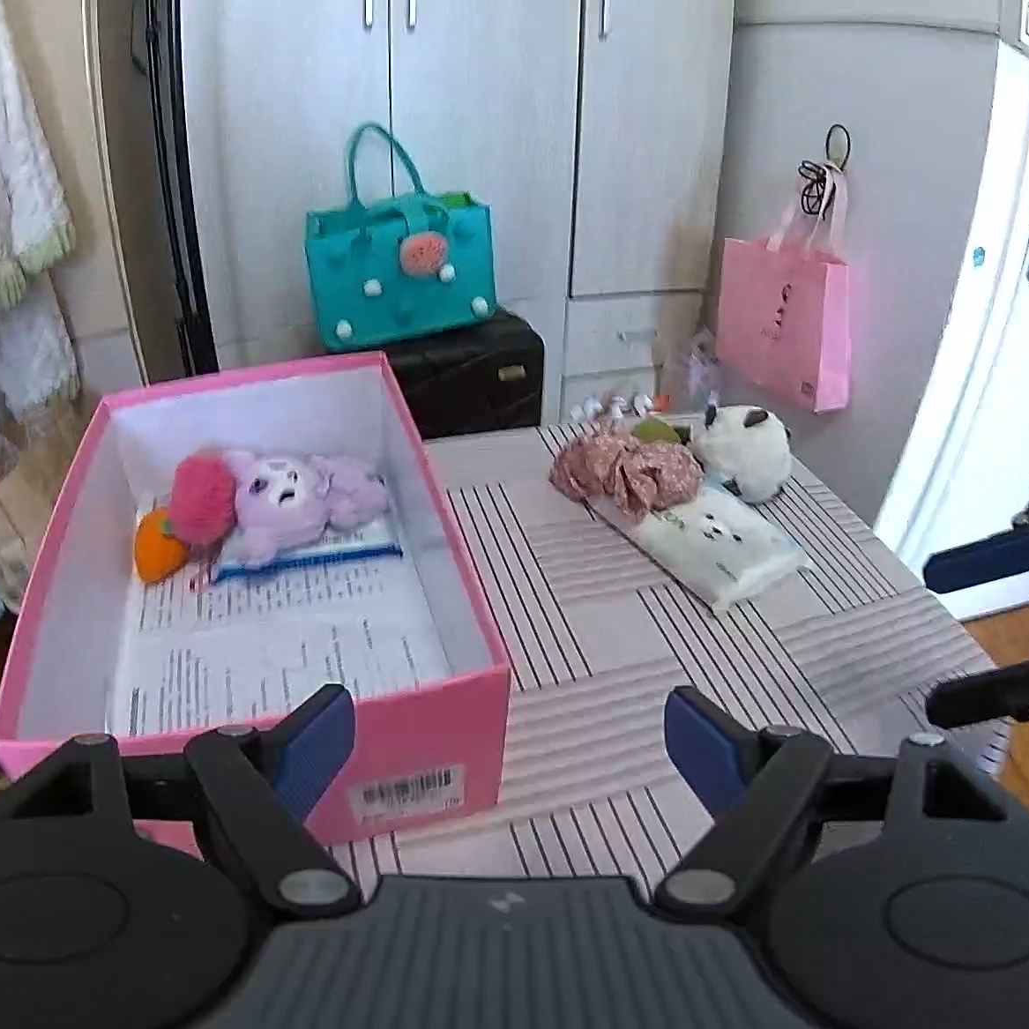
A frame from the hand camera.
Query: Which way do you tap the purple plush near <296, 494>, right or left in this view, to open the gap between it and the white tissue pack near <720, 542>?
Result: Left
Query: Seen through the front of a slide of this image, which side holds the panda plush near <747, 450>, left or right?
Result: Right
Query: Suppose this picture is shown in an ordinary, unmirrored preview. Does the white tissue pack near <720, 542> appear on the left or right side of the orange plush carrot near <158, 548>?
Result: Right
